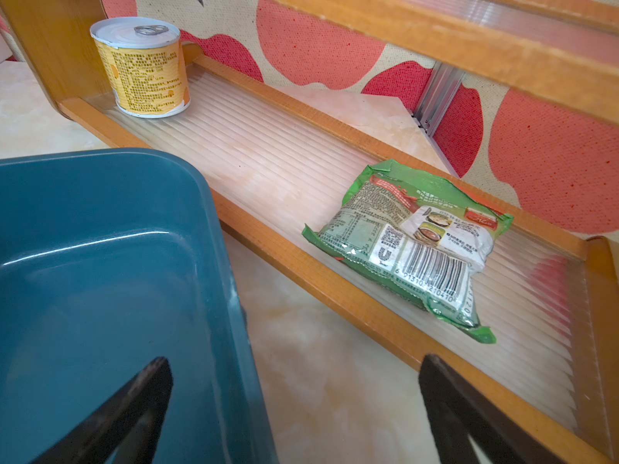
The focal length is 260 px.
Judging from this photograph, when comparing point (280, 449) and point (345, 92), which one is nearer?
point (280, 449)

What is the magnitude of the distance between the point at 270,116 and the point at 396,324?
0.27 m

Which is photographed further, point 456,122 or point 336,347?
point 456,122

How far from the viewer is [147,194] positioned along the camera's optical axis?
17.9cm

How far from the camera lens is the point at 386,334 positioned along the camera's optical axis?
162 mm

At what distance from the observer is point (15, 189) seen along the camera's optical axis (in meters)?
0.14

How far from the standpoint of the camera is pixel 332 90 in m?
0.41

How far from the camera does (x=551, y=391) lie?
0.581ft

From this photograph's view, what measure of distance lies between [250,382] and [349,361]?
0.10 meters

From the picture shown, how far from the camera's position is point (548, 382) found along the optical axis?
0.589ft

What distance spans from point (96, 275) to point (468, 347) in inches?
9.99

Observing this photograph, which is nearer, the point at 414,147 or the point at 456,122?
the point at 414,147

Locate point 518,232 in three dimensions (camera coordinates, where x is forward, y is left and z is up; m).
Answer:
(0.257, -0.194, 0.000)

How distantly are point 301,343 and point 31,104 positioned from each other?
1.212ft

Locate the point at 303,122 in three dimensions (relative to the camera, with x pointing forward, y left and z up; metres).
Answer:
(0.328, 0.008, 0.131)

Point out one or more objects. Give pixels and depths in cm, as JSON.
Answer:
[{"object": "can", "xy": [140, 68], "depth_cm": 22.3}, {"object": "blue tub", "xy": [80, 157], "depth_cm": 14.8}, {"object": "packet", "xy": [413, 244], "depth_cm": 17.5}]

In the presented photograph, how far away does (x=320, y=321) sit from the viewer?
0.18 meters

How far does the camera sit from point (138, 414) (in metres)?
0.08
